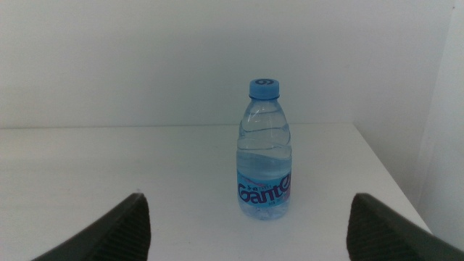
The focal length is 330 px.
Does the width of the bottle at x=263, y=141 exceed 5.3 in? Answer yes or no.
no
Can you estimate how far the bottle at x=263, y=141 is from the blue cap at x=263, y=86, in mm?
Close to 60 mm.
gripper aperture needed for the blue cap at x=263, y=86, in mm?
The blue cap at x=263, y=86: about 30 mm.
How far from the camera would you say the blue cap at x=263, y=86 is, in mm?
337 mm, roughly.
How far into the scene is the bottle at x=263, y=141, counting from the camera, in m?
Depth: 0.354 m.
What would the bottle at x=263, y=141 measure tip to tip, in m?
My estimate is 0.163 m.
